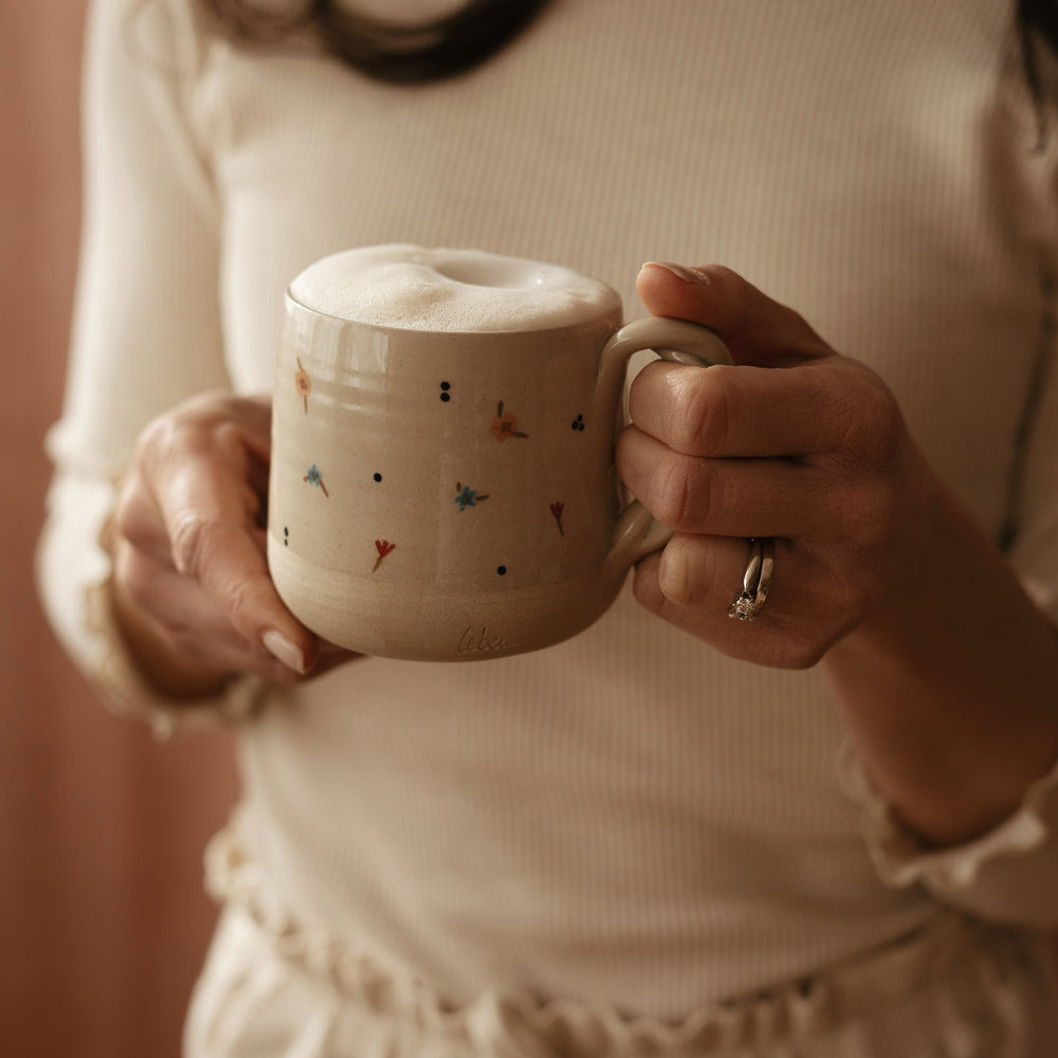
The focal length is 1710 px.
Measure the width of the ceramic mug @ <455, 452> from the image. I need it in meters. 0.098 m.
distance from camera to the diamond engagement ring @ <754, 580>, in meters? 0.410 m.
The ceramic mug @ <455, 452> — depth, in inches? 15.9 in.
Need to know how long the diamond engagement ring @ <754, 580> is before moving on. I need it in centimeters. 2.1 cm.
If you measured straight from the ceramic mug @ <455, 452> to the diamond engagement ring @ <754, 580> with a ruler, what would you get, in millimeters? 78 mm.
